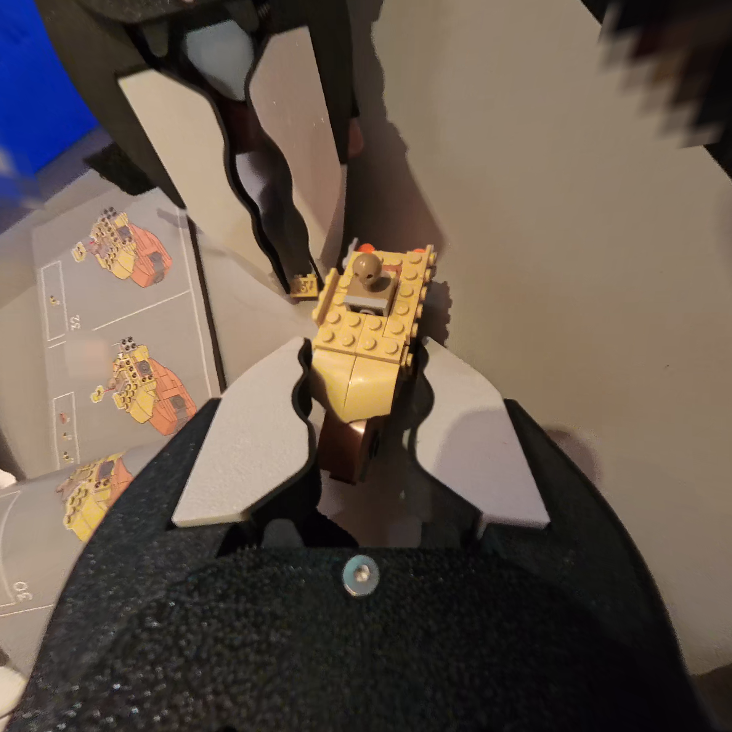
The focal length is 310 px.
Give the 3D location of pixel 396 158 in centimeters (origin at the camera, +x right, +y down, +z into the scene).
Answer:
(1.7, -11.4, 16.9)

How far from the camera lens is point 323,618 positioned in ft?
0.14

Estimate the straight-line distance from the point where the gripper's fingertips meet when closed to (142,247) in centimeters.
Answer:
16.8

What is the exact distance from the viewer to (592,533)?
0.193 ft

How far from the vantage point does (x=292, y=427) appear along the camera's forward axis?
0.08m

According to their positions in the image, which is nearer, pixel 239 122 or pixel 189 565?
pixel 189 565

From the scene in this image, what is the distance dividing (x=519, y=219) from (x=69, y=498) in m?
0.26

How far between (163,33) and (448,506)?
6.42 inches

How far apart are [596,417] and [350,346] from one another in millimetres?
112

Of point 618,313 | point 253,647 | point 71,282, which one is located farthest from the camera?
point 71,282

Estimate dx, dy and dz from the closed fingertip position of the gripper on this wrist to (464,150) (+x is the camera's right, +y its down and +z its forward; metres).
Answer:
(0.052, -0.102, 0.017)

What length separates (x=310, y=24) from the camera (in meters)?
0.10

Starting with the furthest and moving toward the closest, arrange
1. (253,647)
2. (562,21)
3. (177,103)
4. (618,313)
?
(562,21) > (618,313) > (177,103) > (253,647)

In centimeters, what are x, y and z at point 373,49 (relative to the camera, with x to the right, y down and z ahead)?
(0.4, -18.5, 17.9)

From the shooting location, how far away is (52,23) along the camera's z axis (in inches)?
3.69

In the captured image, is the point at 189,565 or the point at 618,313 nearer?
the point at 189,565

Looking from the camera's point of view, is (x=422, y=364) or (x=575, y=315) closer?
(x=422, y=364)

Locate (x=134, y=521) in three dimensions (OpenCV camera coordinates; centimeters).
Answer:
(-4.5, 3.0, 6.0)

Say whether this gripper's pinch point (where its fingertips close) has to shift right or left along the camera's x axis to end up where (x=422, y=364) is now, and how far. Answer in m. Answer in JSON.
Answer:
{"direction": "right", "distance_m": 0.021}

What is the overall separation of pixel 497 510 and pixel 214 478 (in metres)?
0.06

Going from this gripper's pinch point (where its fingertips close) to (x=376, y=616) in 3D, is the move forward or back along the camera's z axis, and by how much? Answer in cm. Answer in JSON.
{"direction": "back", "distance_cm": 9.8}

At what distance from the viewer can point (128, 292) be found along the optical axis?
19.7 cm

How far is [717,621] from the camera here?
0.12 m

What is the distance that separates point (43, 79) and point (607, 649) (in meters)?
0.34

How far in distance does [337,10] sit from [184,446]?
144mm

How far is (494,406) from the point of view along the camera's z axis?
8.9cm

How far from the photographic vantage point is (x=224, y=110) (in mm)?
140
